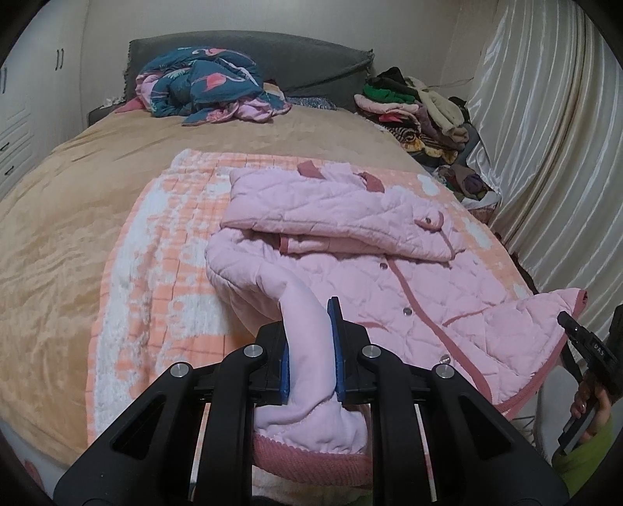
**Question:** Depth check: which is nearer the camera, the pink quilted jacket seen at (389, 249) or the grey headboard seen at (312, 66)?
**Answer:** the pink quilted jacket

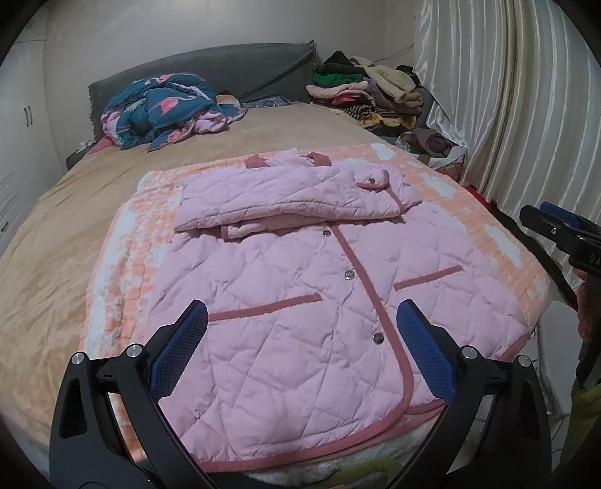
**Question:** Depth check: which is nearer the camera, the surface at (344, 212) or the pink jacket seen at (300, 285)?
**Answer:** the pink jacket seen at (300, 285)

